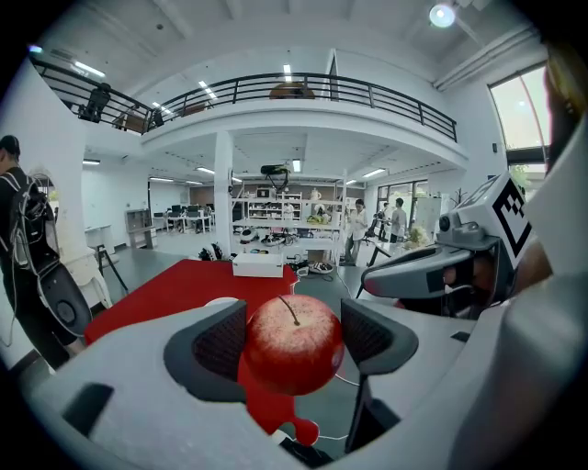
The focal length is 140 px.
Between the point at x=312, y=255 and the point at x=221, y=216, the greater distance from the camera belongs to the point at x=312, y=255.
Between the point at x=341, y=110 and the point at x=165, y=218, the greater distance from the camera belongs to the point at x=165, y=218.
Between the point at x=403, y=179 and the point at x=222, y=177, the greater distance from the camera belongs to the point at x=403, y=179.
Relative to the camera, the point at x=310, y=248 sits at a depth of 8.0 ft.
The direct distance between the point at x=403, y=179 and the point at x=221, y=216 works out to 20.9 ft.
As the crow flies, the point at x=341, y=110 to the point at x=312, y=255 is 8.9 ft.
